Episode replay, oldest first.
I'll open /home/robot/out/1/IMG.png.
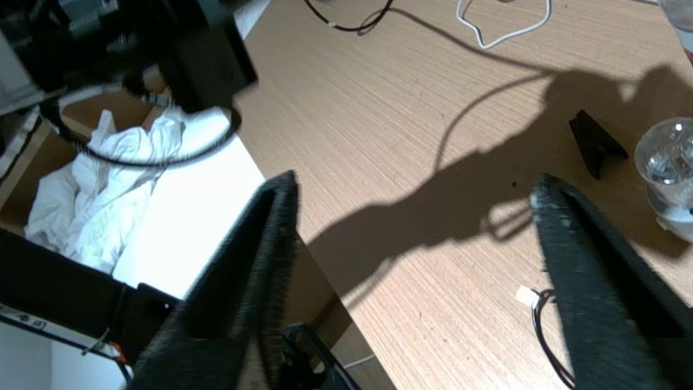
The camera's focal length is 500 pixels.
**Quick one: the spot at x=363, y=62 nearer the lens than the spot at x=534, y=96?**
No.

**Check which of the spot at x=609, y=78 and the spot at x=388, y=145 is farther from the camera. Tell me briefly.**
The farther one is the spot at x=388, y=145.

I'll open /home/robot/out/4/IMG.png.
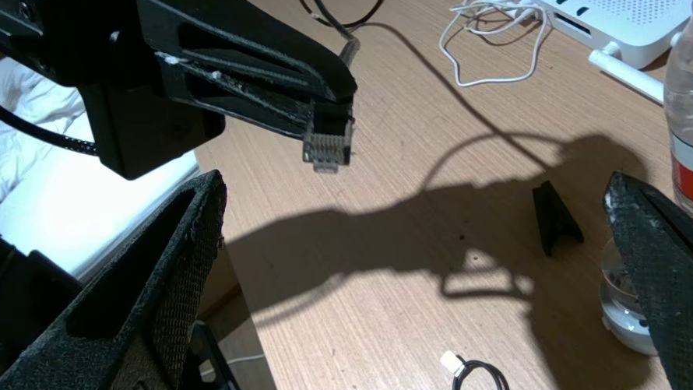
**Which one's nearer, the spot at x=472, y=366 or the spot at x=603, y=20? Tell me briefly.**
The spot at x=472, y=366 is in front.

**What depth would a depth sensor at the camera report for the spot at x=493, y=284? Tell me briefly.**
15.9 in from the camera.

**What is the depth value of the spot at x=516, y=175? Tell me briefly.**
17.6 in.

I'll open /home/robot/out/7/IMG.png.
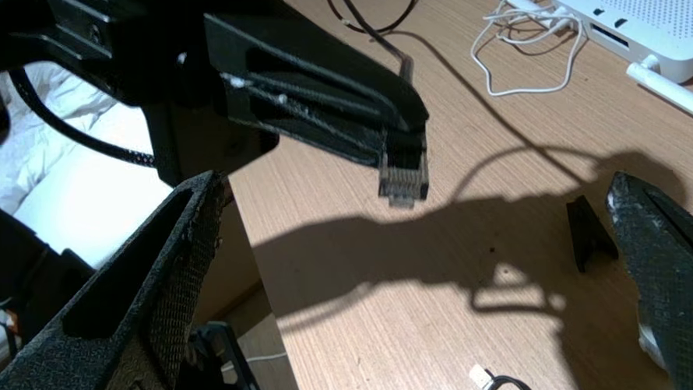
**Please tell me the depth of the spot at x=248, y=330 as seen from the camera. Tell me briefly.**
Around 64.2 in.

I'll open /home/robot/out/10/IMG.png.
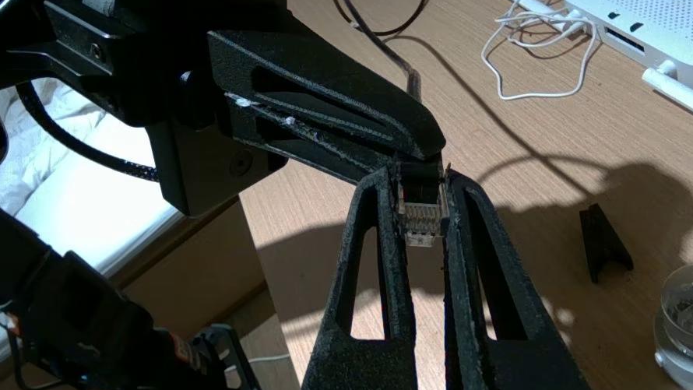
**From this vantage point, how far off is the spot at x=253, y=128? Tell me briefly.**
It's about 6.7 in away.

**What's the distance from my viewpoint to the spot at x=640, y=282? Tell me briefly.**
13.9 in, roughly.

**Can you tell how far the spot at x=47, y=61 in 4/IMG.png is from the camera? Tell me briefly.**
Close to 6.8 in.

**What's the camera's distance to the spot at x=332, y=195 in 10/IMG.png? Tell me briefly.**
I'd estimate 23.2 in.

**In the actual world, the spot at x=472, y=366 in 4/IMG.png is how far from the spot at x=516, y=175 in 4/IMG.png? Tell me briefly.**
Roughly 6.8 in in a straight line.

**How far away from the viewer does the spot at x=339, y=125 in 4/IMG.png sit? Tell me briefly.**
Roughly 5.1 in from the viewpoint.

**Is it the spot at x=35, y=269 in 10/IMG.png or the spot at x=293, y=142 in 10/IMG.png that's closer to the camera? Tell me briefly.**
It looks like the spot at x=293, y=142 in 10/IMG.png is nearer.

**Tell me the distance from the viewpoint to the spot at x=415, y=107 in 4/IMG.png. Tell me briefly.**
Estimated at 22.3 in.

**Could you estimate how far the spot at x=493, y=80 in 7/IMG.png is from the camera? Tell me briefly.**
Somewhere near 21.6 in.

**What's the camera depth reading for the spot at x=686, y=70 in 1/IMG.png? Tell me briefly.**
The spot at x=686, y=70 in 1/IMG.png sits about 15.2 in away.

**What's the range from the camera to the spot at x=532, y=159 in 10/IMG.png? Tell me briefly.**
18.3 in.

